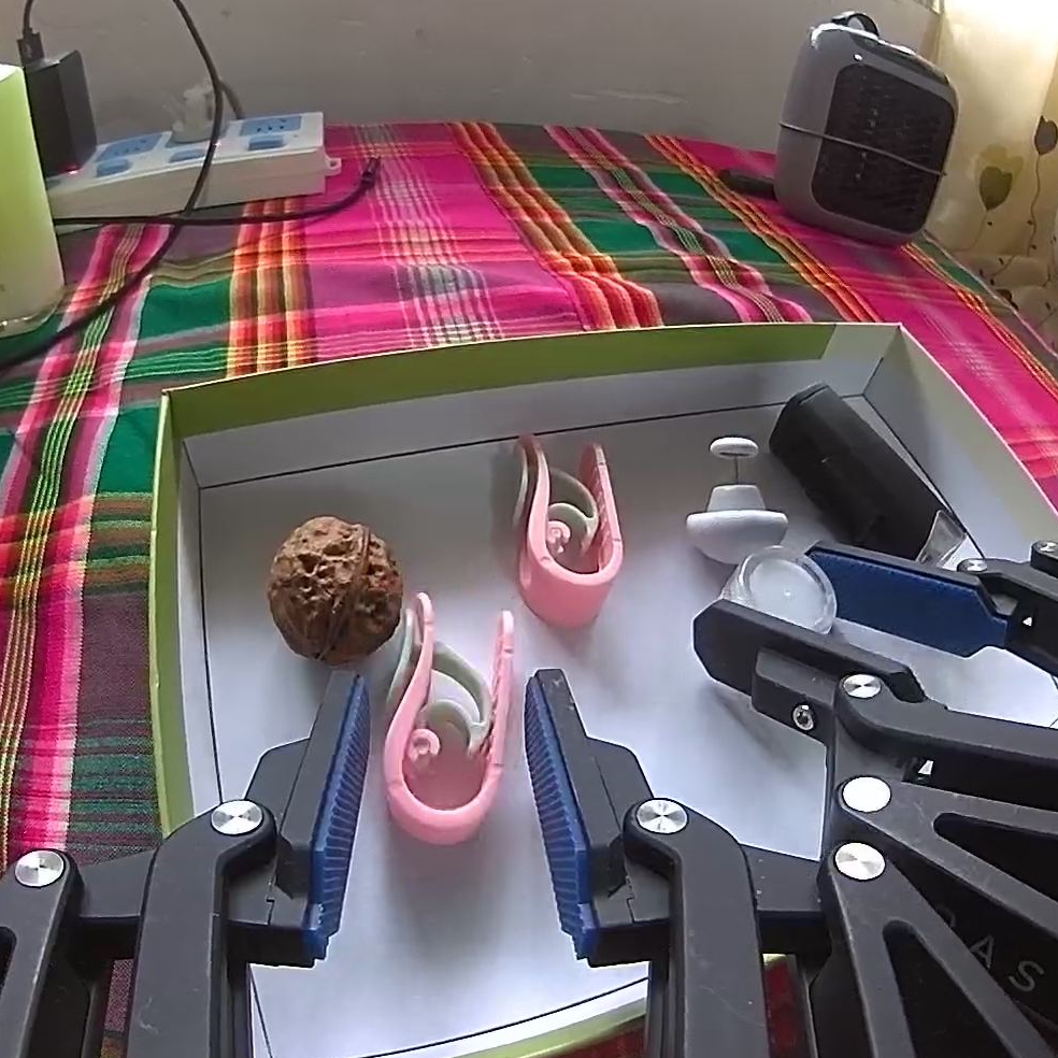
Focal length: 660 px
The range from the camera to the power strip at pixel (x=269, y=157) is 280mm.
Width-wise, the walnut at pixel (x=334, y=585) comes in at 27mm.
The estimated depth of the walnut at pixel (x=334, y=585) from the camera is 127mm.
